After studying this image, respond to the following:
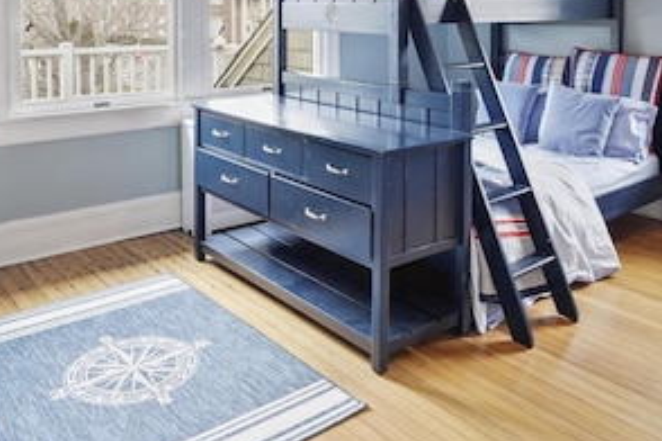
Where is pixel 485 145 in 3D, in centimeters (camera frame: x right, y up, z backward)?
(90, 44, -443)

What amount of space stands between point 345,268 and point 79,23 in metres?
1.97

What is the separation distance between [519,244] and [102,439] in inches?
71.0

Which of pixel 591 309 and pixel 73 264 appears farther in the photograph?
pixel 73 264

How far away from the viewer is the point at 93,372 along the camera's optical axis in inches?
115

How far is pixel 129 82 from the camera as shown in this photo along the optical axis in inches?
172

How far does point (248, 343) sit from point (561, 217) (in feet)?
5.09

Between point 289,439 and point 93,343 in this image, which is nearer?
point 289,439

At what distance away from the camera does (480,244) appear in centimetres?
314

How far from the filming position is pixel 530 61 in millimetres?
4956

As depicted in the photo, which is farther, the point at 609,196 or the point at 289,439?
the point at 609,196

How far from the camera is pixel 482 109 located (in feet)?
11.0

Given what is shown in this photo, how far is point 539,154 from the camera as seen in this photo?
4.34 m

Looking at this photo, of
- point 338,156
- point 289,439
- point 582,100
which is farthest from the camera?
point 582,100

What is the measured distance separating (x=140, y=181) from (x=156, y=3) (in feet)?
3.33

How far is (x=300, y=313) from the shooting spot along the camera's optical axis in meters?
3.41

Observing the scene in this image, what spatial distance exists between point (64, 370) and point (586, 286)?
2323mm

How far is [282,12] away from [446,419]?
2.33m

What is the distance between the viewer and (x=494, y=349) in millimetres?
3075

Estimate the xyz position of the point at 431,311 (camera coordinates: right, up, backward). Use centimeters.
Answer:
(42, -37, -321)

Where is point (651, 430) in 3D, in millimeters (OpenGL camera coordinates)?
(1024, -665, -2469)

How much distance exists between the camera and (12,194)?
4.07 m

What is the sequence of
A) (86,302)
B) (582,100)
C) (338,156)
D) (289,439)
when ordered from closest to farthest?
1. (289,439)
2. (338,156)
3. (86,302)
4. (582,100)
